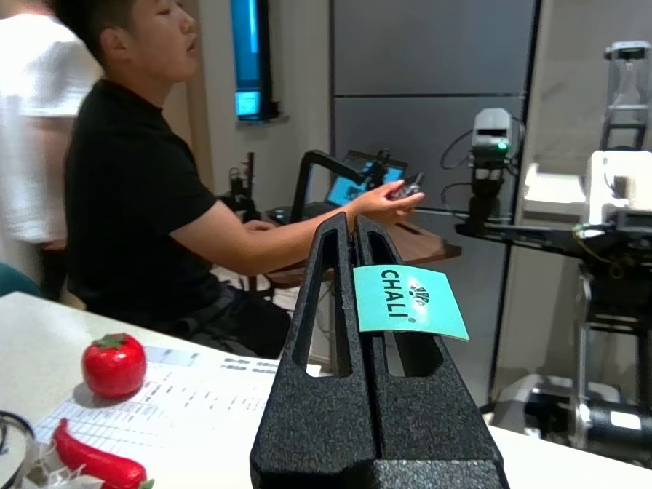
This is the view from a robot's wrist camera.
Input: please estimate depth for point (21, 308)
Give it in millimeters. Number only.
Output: 799
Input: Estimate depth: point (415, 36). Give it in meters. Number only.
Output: 1.481
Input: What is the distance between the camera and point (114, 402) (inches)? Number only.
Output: 22.1
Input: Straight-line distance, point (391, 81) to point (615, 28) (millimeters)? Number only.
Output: 881
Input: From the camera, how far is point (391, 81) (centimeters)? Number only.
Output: 155.0
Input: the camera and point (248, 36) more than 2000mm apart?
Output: yes
